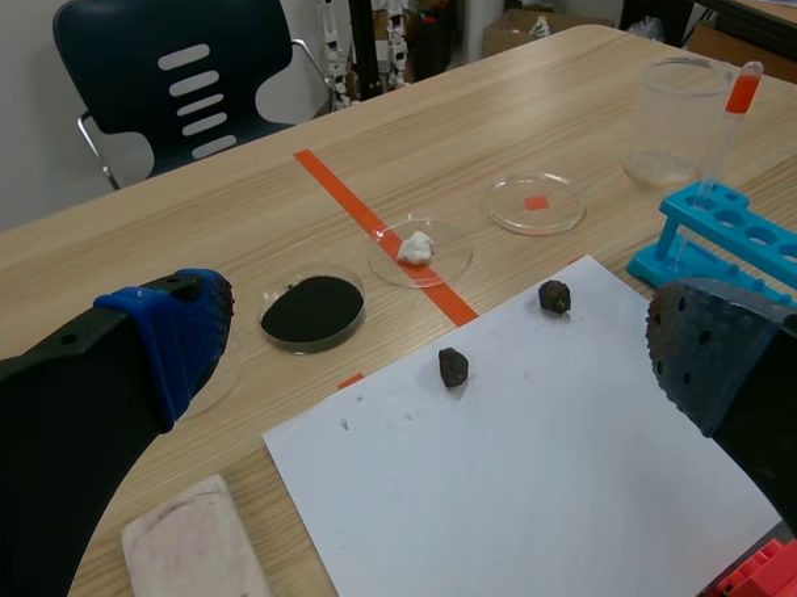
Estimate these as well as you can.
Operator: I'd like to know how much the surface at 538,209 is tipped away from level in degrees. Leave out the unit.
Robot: 0
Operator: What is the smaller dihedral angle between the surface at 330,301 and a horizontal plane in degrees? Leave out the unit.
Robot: 3
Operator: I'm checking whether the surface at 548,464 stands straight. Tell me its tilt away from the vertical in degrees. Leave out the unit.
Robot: 89
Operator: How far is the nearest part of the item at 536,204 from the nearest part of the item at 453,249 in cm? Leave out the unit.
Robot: 3.6
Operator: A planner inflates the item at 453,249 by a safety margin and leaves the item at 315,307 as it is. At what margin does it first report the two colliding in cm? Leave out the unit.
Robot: 1.9
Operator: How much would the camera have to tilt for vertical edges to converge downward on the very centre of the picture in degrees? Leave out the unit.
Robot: 44
